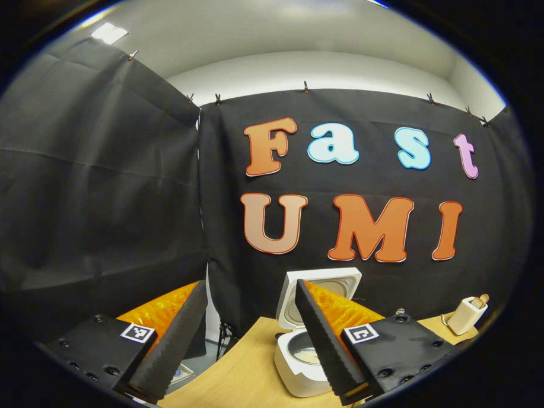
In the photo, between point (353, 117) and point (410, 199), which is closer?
point (410, 199)

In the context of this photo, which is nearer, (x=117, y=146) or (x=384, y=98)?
(x=117, y=146)

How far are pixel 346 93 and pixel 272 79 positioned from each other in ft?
1.619

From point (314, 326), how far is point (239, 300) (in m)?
1.139

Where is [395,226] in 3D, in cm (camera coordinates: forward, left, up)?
(66.1, -51.8, -10.1)

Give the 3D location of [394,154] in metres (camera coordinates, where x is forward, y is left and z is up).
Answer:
(0.696, -0.559, 0.249)

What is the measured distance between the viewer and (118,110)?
1.482 ft

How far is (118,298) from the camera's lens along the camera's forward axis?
41.2 centimetres

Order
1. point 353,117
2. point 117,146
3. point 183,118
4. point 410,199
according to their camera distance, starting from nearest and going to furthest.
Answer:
1. point 117,146
2. point 410,199
3. point 353,117
4. point 183,118

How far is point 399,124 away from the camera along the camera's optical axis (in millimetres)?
688

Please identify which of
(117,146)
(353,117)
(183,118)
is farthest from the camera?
(183,118)

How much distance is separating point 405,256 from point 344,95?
91.8 centimetres

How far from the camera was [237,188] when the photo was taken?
0.965 meters

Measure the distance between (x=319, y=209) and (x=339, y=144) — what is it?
34.8 cm

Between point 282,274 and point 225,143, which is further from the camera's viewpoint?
point 225,143

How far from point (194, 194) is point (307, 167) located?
0.600m

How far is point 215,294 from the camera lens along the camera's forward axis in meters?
0.974

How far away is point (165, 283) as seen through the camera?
2.145 feet

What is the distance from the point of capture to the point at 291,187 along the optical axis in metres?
0.852

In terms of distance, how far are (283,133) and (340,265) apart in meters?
0.747

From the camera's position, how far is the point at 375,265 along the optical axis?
685 mm

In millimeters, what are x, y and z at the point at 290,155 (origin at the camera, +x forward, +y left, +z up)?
(866, -90, 261)

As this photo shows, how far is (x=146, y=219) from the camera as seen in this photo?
2.027 feet
